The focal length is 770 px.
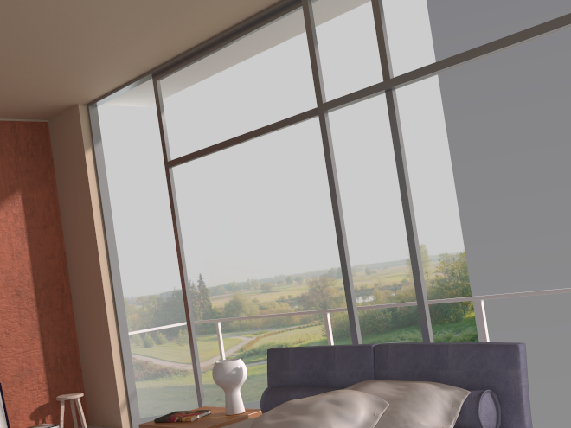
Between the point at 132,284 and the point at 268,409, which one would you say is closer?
the point at 268,409

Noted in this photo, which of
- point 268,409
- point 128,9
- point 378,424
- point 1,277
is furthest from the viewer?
point 1,277

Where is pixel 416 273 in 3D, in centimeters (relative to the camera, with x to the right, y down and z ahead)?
(75, 35, 448)

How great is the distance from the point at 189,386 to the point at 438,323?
7.93 m

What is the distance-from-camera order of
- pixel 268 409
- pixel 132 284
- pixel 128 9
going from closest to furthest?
pixel 268 409 → pixel 128 9 → pixel 132 284

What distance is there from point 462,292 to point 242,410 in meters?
20.2

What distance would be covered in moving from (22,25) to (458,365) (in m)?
3.25

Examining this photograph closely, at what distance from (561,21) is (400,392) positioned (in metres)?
1.92

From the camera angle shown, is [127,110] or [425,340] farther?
[127,110]

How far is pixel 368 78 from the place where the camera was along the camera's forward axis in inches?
965

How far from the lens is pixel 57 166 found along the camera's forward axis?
278 inches

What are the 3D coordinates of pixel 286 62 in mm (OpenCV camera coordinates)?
(23, -4718, 24344)

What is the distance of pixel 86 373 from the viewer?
6915 mm

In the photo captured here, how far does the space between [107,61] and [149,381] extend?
61.2 ft

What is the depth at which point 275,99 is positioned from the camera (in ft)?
79.4

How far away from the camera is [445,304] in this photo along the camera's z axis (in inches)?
949

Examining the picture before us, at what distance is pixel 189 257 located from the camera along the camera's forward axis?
2351cm

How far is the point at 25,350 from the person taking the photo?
6614mm

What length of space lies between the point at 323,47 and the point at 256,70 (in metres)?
2.24

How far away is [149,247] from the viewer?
76.8 feet

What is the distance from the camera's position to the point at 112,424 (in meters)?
6.63

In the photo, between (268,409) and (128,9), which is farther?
(128,9)

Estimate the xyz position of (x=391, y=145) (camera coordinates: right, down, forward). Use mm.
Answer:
(3279, -2113, 24393)
